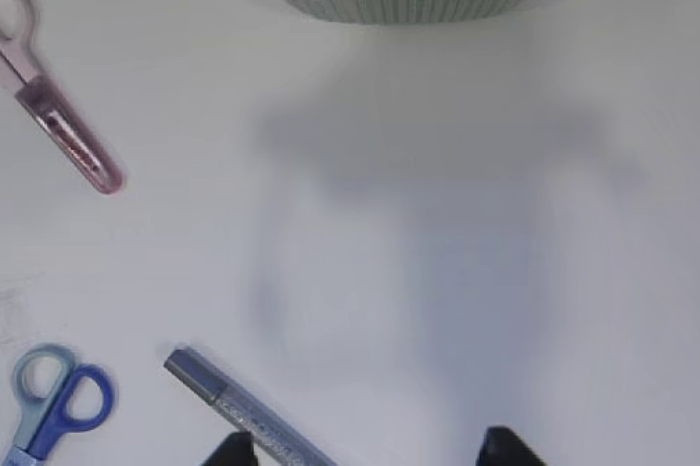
Question: If one arm comes in from the left edge of the photo and another from the right, which arm is farther from the pink scissors at column 9, row 63, left or right?
Answer: right

Question: If x were measured leftward from the right edge, which of the pink scissors at column 9, row 63 and the image centre would have the higher x, the object or the centre?
Answer: the object

